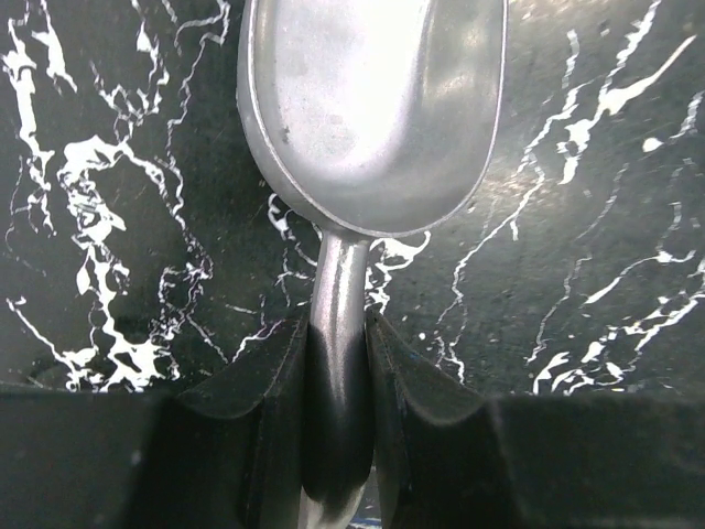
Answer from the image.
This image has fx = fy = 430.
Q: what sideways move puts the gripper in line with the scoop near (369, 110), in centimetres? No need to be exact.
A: 1 cm right.
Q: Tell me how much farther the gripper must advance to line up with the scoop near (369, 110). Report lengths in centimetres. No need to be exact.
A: Approximately 4 cm.
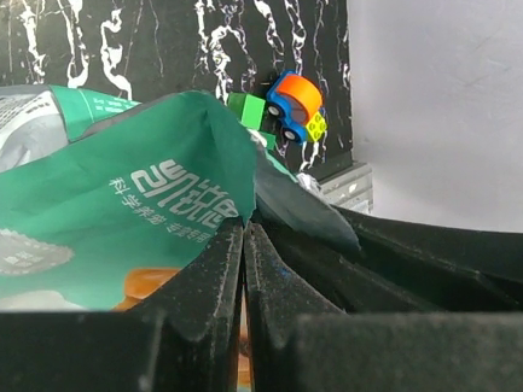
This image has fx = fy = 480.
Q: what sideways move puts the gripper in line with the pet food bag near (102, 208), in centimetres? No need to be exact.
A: 5 cm left.
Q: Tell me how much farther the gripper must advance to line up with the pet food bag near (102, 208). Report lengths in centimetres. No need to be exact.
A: Approximately 2 cm.
